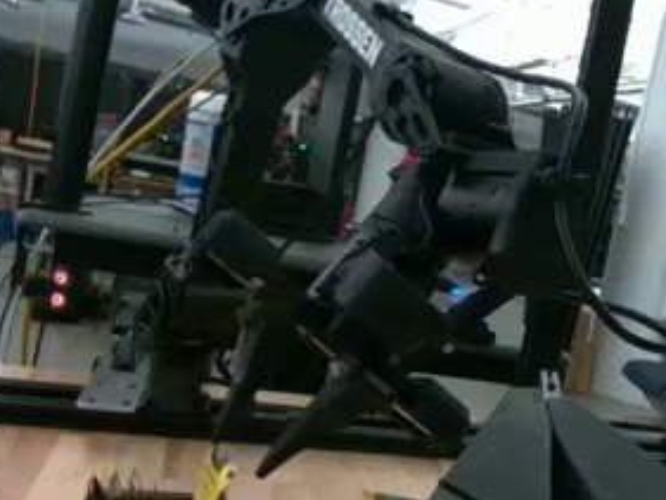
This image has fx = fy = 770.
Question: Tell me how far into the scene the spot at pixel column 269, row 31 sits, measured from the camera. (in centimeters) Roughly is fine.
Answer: about 66 cm

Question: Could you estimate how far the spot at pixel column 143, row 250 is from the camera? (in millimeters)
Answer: about 992 mm

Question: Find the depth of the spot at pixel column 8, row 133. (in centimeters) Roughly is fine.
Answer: about 453 cm

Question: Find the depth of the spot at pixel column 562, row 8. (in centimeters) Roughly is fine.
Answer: about 449 cm

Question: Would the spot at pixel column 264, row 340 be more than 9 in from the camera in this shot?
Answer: yes

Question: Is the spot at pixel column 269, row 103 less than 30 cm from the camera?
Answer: no

